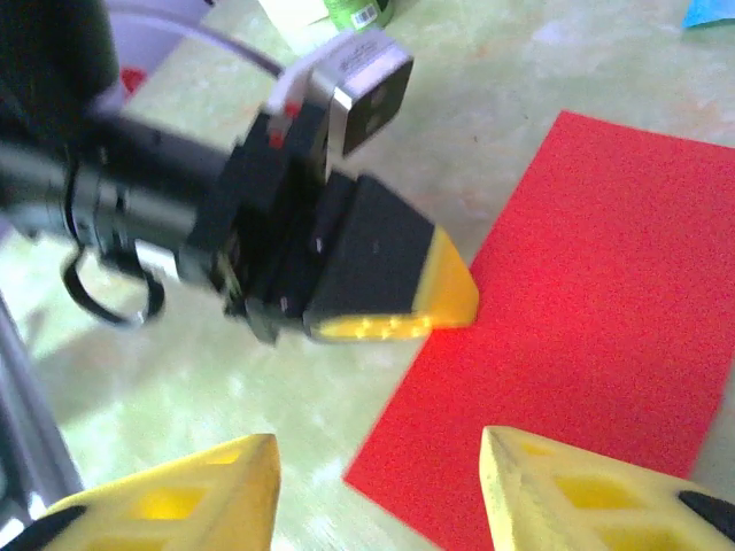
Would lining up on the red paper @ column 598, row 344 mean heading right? yes
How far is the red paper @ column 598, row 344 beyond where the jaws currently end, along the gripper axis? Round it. about 8cm
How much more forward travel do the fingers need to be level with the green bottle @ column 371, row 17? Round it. about 35cm
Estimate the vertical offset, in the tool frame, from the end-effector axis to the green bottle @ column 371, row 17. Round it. up by 11cm
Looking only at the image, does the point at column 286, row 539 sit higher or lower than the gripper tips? lower
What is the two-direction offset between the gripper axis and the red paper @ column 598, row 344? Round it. right by 9cm, then down by 3cm
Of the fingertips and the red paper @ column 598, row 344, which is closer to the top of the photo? the red paper @ column 598, row 344
